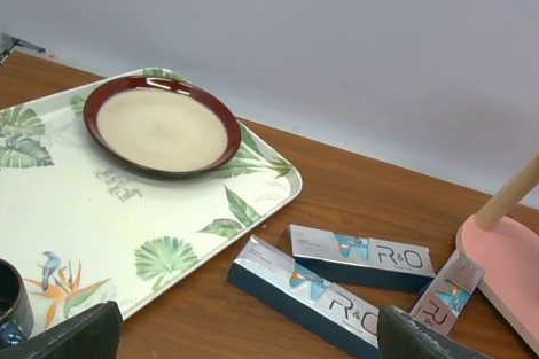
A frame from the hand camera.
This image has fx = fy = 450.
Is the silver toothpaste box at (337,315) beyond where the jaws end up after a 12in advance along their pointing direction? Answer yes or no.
No.
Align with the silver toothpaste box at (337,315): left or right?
Right.
